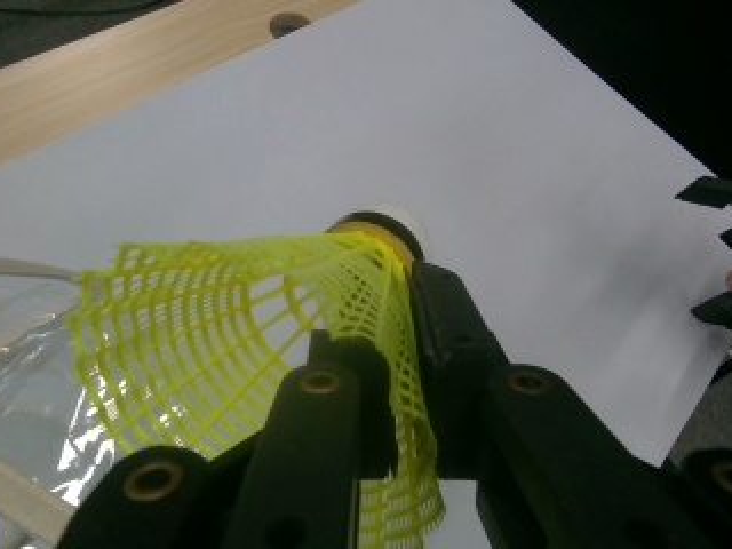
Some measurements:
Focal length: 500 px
Say how far the surface at (721, 248) is from the surface at (426, 85).

34cm.

what depth is the surface at (721, 248) at

51cm.

If you stretched a string from the surface at (678, 424) straight to the surface at (172, 218), how long would it be?

44cm.

How far into the scene is the surface at (678, 424), counting from the camera?

42cm.

